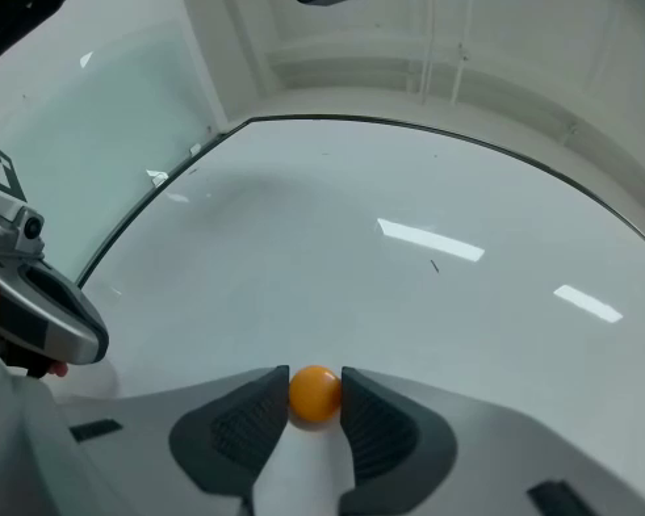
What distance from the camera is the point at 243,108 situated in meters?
1.61

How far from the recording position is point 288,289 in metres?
0.14

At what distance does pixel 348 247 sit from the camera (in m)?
0.16

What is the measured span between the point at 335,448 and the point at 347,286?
10.1cm

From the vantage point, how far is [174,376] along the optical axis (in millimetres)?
113

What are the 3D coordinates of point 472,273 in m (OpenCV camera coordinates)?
(0.115, 0.011, 0.132)

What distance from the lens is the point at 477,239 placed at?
14.8 cm

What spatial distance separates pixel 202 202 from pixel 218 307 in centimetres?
16.5

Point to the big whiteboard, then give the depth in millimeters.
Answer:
(417, 264), 143 millimeters

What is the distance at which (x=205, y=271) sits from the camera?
0.17m

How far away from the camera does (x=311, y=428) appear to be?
0.09 meters

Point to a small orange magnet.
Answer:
(314, 395)

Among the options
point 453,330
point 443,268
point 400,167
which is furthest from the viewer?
point 400,167

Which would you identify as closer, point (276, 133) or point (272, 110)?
point (276, 133)

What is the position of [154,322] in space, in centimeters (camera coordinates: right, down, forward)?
(-15.5, 5.8, 14.2)

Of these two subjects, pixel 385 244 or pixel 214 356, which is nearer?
pixel 214 356

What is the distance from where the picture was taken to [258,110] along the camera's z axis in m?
1.53

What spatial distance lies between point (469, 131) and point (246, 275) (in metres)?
1.59

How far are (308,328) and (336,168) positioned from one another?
0.615 feet
